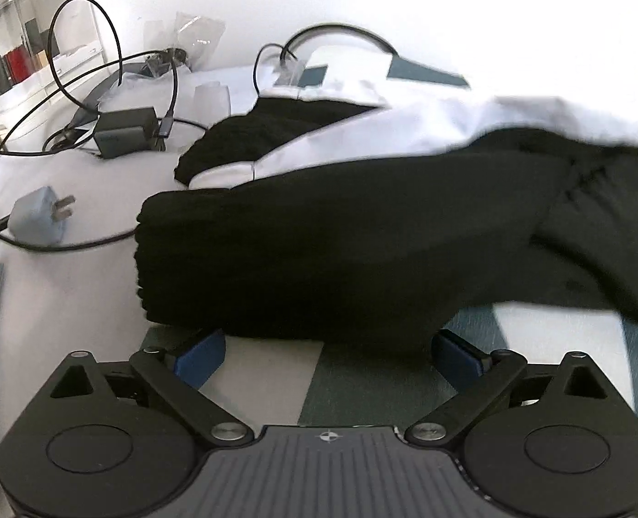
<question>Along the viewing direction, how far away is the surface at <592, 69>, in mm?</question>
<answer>265 mm</answer>
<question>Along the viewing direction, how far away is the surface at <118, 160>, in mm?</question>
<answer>242 mm</answer>
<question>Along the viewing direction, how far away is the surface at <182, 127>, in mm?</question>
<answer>279 mm</answer>
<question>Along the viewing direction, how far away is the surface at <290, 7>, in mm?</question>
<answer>306 mm</answer>
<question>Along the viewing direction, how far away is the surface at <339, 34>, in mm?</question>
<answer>322 mm</answer>
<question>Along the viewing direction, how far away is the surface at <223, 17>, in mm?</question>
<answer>315 mm</answer>
